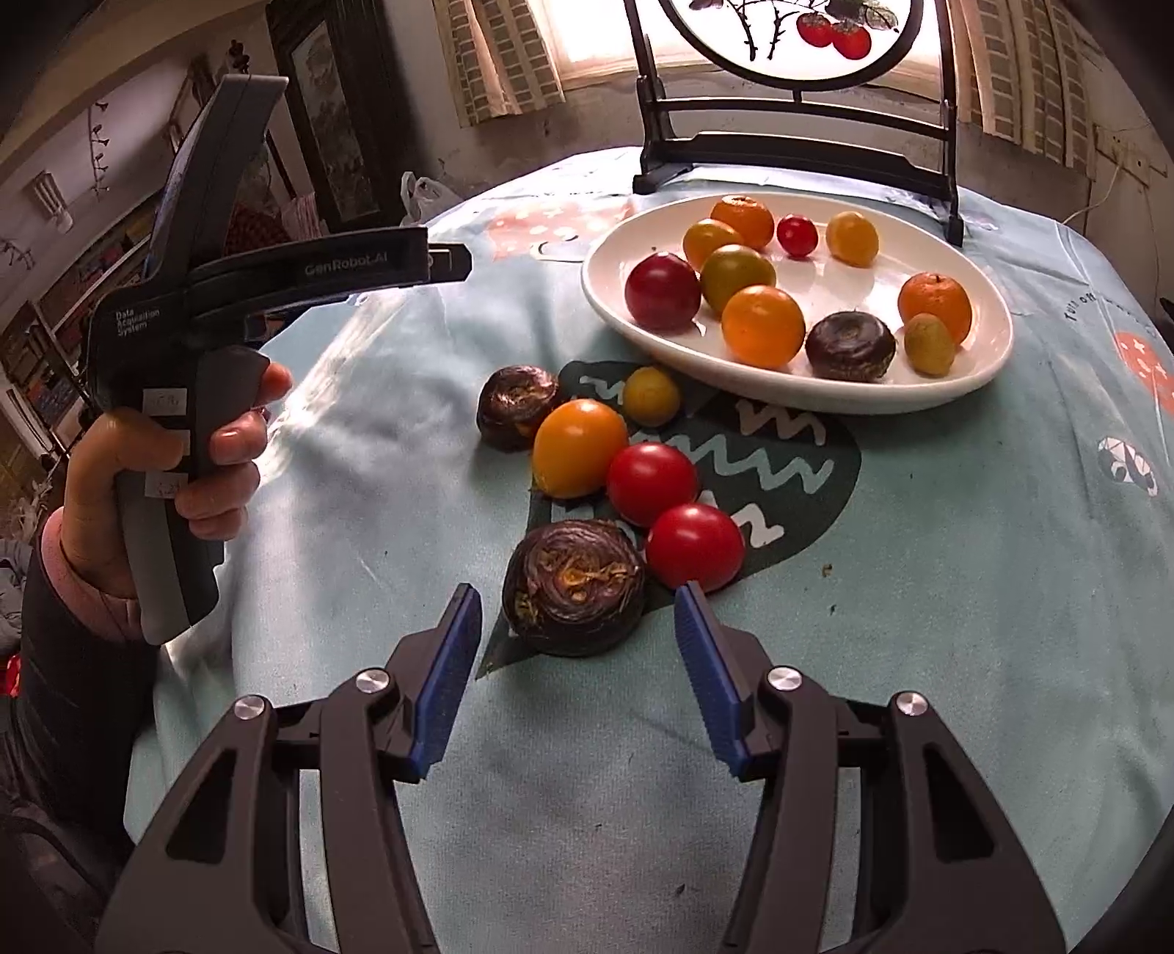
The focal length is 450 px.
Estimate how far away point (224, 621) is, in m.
0.173
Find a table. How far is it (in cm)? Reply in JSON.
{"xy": [952, 588], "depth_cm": 11.3}
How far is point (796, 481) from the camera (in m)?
0.160
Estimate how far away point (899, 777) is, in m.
0.048
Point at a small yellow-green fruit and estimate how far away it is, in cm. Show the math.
Pixel: (650, 396)
Edge pixels: (628, 377), (671, 420)
Size in pixels = √((671 - 628)² + (420 - 377)²) = 61 px
Actual size ≈ 2.6 cm
Depth = focal length × actual size / size in pixels = 450 × 2.6 / 61 = 19.2 cm
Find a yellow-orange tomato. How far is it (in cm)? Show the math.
Pixel: (579, 448)
Edge pixels: (549, 496), (602, 403)
Size in pixels = √((602 - 549)² + (496 - 403)²) = 107 px
Actual size ≈ 4.1 cm
Depth = focal length × actual size / size in pixels = 450 × 4.1 / 107 = 17.2 cm
